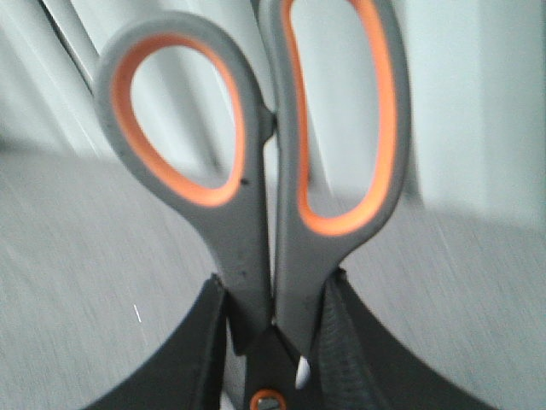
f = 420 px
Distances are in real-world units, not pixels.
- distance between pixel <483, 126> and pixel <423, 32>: 10.4 cm.
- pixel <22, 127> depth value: 82.5 cm.
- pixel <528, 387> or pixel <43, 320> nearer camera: Pixel <528, 387>.
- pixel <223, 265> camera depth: 10.6 cm.
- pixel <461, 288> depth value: 39.3 cm.
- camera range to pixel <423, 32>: 37.4 cm.
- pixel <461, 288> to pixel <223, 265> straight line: 34.9 cm.
